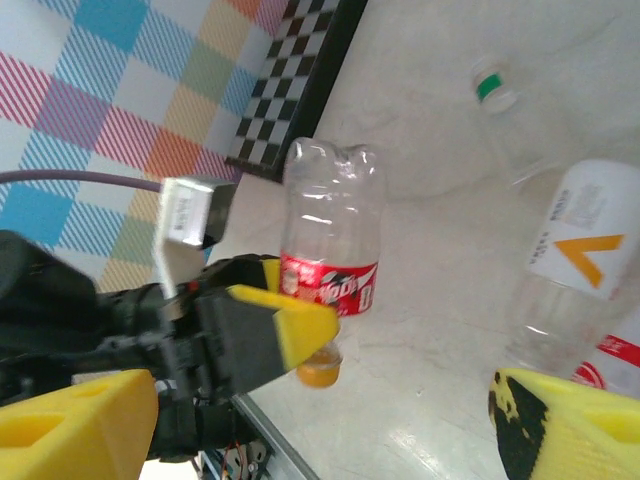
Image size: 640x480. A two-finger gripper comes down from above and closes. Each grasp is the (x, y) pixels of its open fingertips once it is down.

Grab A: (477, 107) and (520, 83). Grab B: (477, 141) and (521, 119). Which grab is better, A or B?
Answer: A

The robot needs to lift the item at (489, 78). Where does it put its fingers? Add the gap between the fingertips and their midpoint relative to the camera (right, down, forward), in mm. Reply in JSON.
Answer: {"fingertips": [[474, 111], [522, 80]], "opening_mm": 54, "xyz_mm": [198, -157, 423]}

